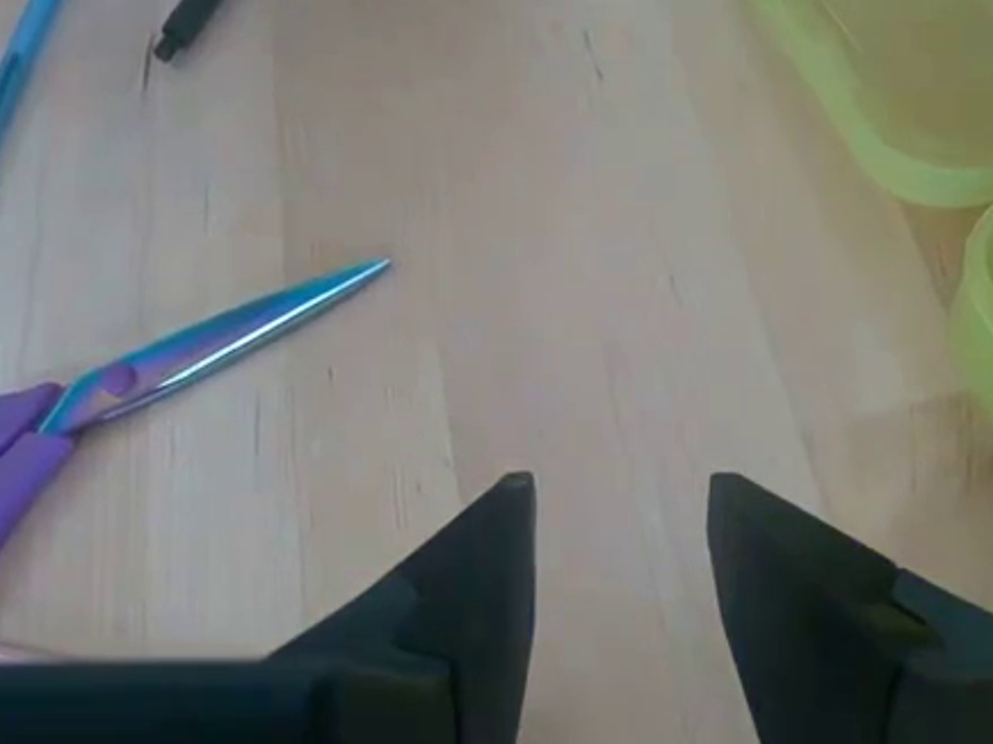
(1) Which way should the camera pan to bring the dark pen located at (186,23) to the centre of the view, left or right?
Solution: left
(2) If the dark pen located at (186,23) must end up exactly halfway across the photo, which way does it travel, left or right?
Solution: right
